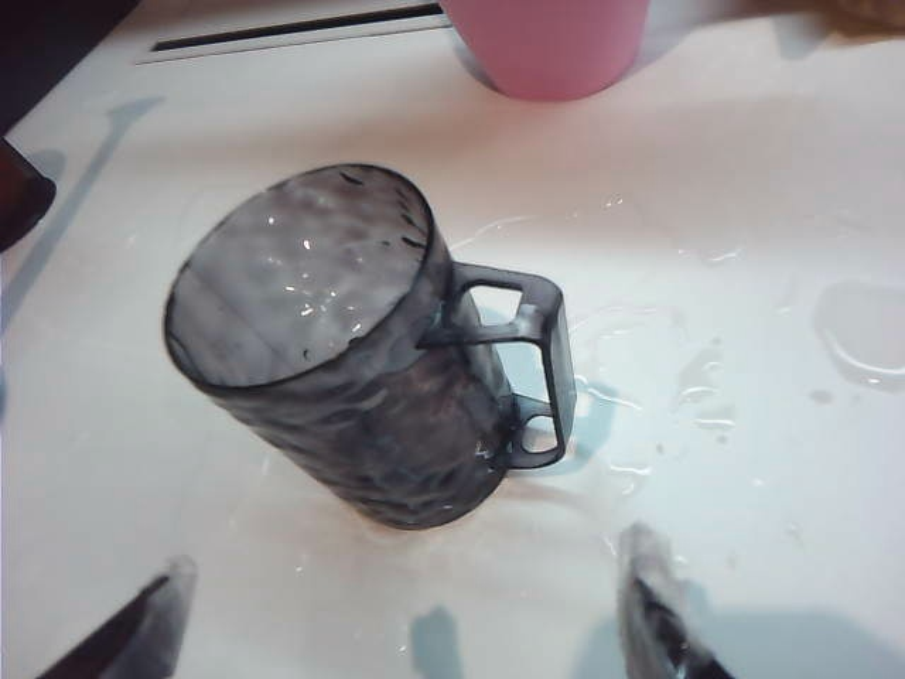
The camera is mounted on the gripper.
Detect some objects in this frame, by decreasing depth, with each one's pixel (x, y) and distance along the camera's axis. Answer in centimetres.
1. pink plastic cup: [539, 50]; 30.8 cm
2. gray transparent plastic mug: [330, 313]; 21.8 cm

